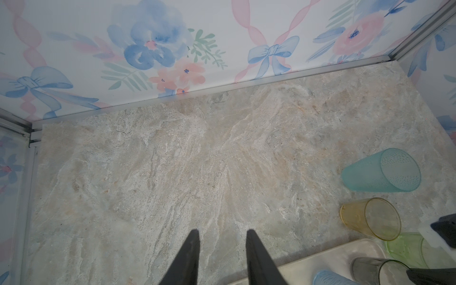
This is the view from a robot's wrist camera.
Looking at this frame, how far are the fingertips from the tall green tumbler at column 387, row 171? 37.8 centimeters from the fingertips.
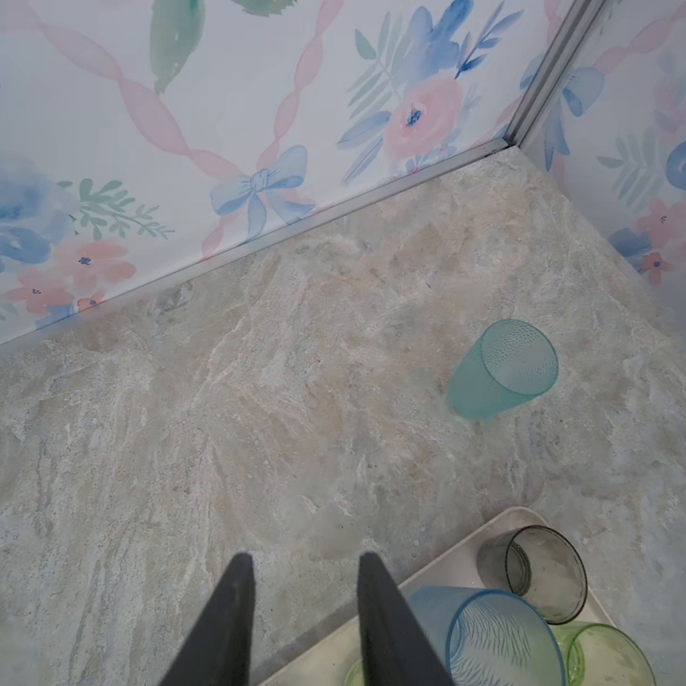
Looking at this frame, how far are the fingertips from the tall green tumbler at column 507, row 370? 35.1 centimeters from the fingertips.
